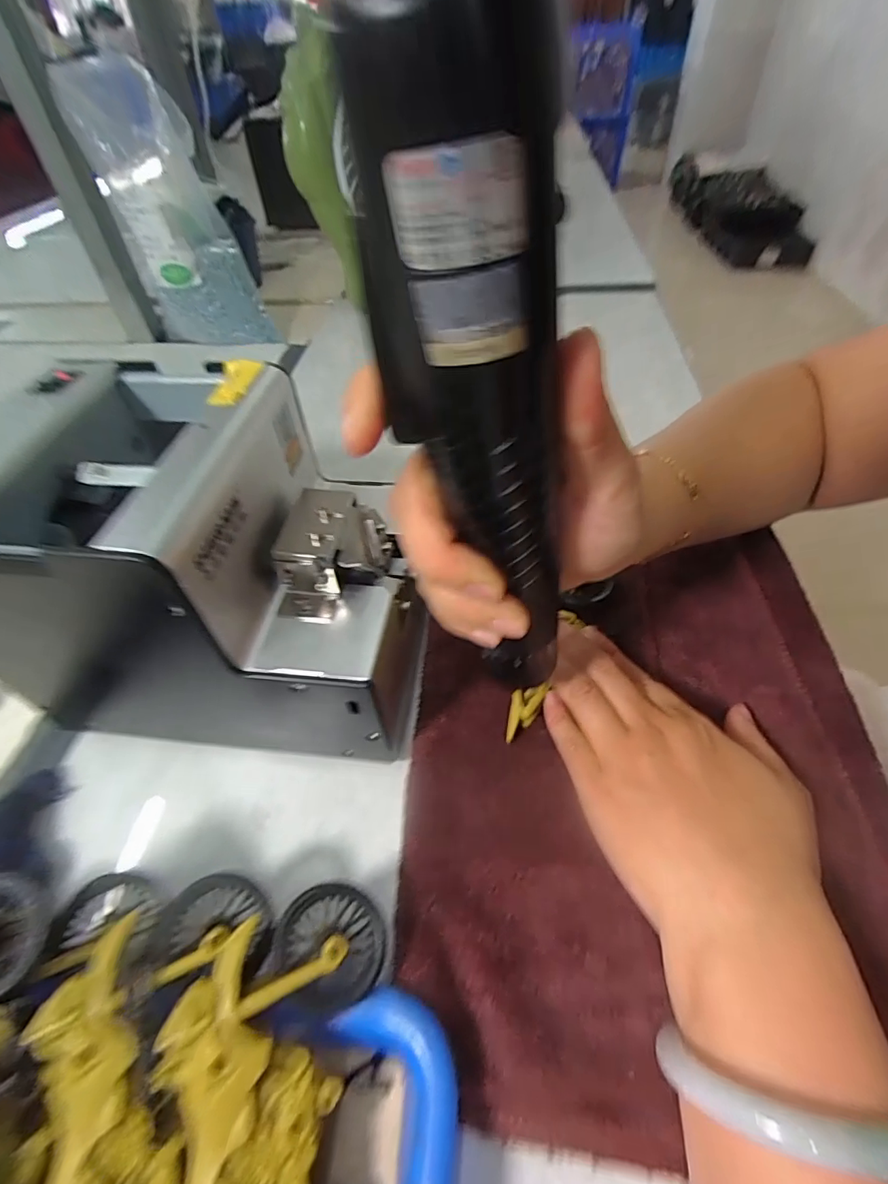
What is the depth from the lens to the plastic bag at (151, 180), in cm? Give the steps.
Edge pixels: (93, 54), (232, 345)
Actual size across the line of sight ≈ 32.7 cm
Apparent size = √((232 - 93)² + (345 - 54)²) = 322 px
Focal length ≈ 520 px
Depth = focal length · actual size / apparent size = 520 · 32.7 / 322 = 52.8 cm
